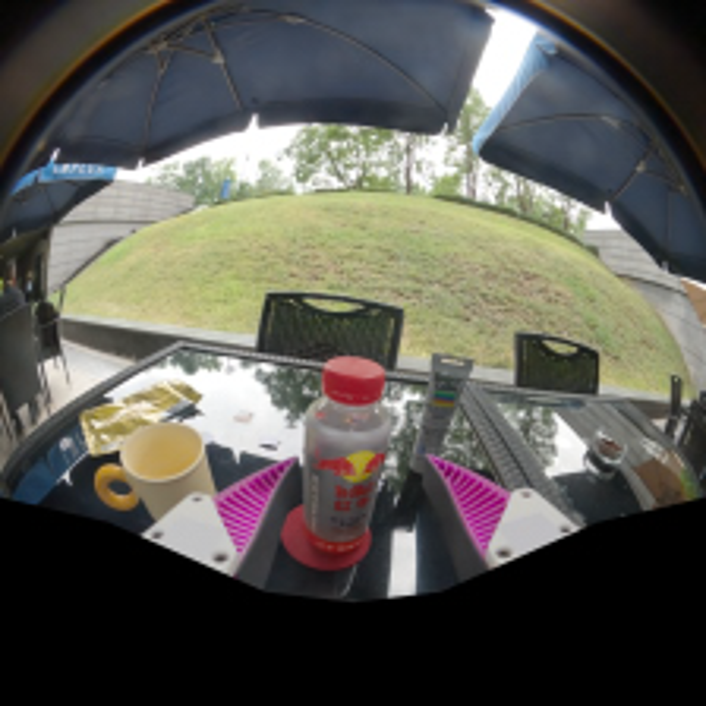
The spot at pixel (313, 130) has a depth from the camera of 3.908 metres.
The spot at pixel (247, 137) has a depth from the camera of 3.904 metres.
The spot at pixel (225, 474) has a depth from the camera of 0.286 metres.
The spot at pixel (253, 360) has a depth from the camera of 0.652 metres.
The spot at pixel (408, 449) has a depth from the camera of 0.389 metres.
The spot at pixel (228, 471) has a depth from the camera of 0.294 metres.
